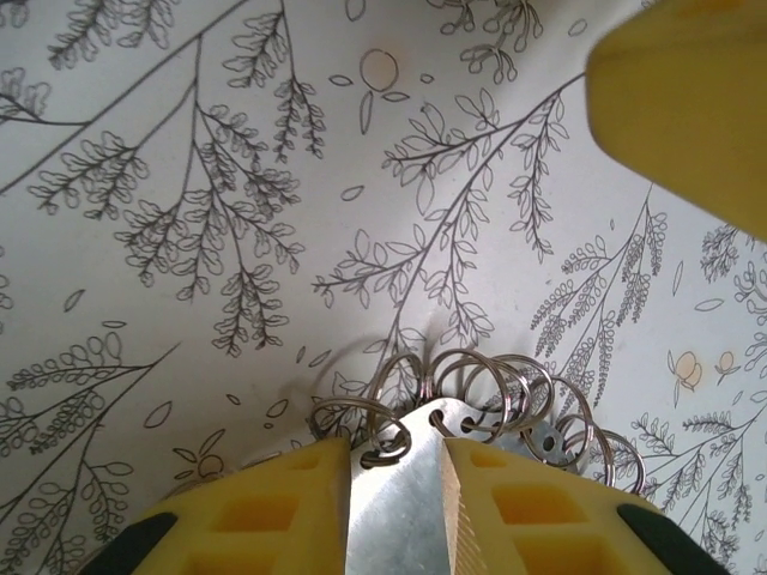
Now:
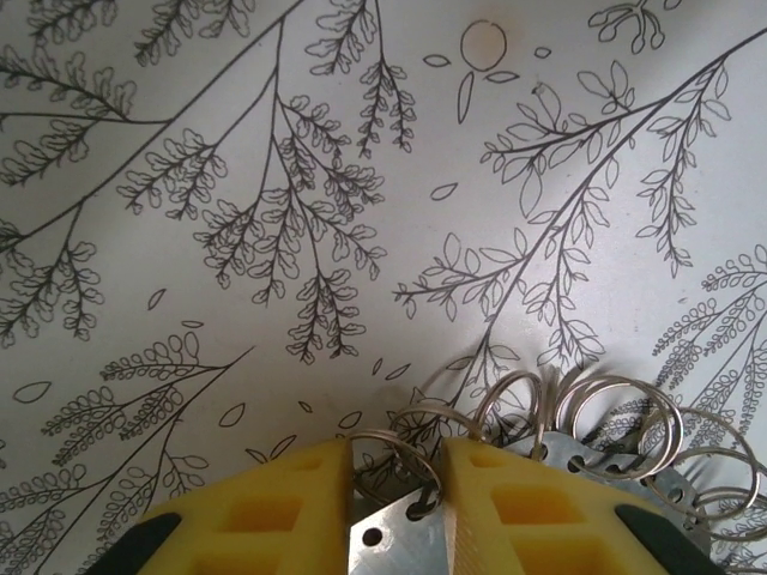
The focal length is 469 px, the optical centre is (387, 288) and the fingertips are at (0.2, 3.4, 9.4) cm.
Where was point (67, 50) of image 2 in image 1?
out of view
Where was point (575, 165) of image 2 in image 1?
[459, 172]
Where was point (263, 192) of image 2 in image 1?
[185, 193]
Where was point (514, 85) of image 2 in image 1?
[406, 104]
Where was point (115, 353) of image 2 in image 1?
[26, 360]
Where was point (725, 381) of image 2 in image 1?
[585, 347]
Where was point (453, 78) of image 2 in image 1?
[355, 96]
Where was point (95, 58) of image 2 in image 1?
[4, 58]
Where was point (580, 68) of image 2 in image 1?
[457, 93]
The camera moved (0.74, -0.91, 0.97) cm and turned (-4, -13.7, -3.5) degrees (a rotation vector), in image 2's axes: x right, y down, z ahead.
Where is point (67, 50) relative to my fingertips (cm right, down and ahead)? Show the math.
In image 1: out of view, so can't triangulate
Depth by eye ≈ 7.8 cm
Right of the camera = (x − centre x) × depth / focal length = (67 − 387) × 7.8 / 469 = -5.3 cm
Down from the camera = (y − centre y) × depth / focal length = (50 − 288) × 7.8 / 469 = -4.0 cm
Offset = (right, down, depth) − fingertips = (-5.3, -4.0, 7.8) − (0.2, 3.4, 9.4) = (-5.5, -7.4, -1.6) cm
Between the fingers? no
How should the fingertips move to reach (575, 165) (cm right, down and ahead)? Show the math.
In image 1: (459, 172)
Lens distortion: small
Corrected for the turn = (459, 172) rotated by (4, 13.7, 3.5) degrees = (592, 135)
Disparity in y = 135 − 165 = -30 px
Pixels from centre = 135 − 288 = -153 px
Depth = (focal length × move down − pixels from centre × move ahead) / disparity = (469 × (-0.91) − (-153) × 0.97) / (-30) = (-426.79 − (-148.41)) / (-30) = -278.38 / (-30) = 9.3 cm
Right of the camera = (x − centre x) × depth / focal length = (575 − 387) × 9.3 / 469 = 3.7 cm
Down from the camera = (y − centre y) × depth / focal length = (165 − 288) × 9.3 / 469 = -2.4 cm
Offset = (right, down, depth) − fingertips = (3.7, -2.4, 9.3) − (0.2, 3.4, 9.4) = (3.5, -5.8, -0.1) cm
Between the fingers? no
